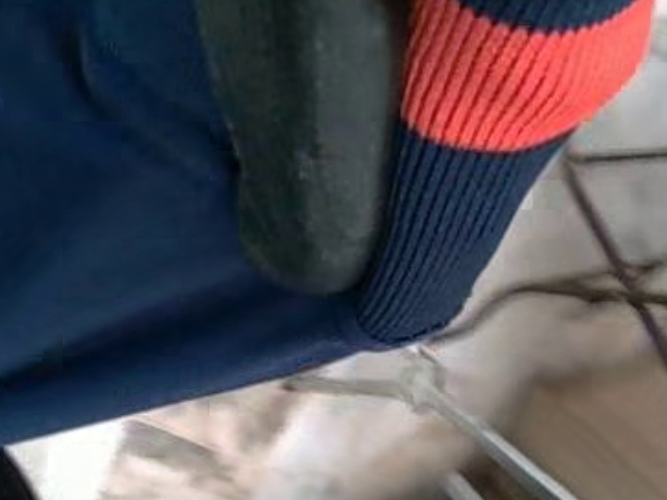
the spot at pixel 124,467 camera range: 110.6 cm.
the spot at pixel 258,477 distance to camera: 125.6 cm.
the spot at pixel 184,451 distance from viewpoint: 114.3 cm.
